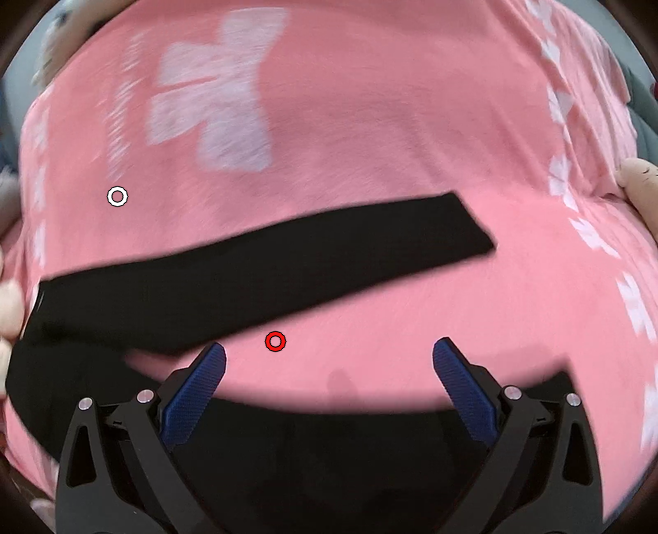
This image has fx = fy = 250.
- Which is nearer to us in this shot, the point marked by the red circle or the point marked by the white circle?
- the point marked by the red circle
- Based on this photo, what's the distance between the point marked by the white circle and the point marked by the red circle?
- 15.2 inches
